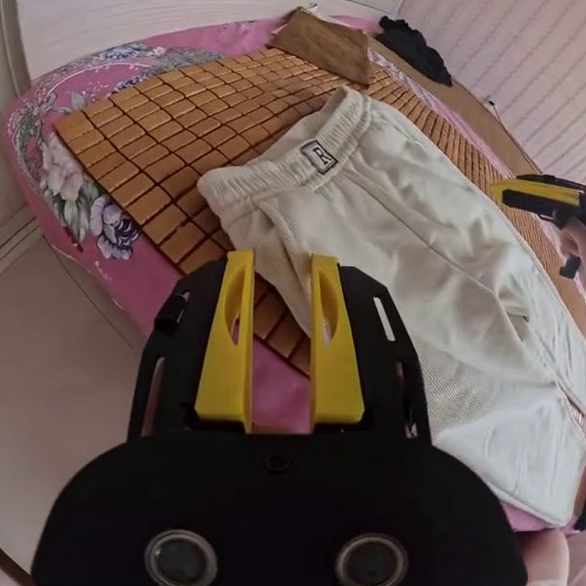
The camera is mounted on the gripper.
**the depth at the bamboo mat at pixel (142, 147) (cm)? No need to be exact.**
About 24 centimetres

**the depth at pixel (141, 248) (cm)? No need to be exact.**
About 22 centimetres

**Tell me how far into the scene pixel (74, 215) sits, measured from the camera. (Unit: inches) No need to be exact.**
About 9 inches

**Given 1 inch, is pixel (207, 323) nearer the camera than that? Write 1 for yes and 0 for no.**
0

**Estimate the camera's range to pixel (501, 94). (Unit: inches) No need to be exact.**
About 45 inches

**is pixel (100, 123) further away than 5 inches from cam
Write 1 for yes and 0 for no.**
1

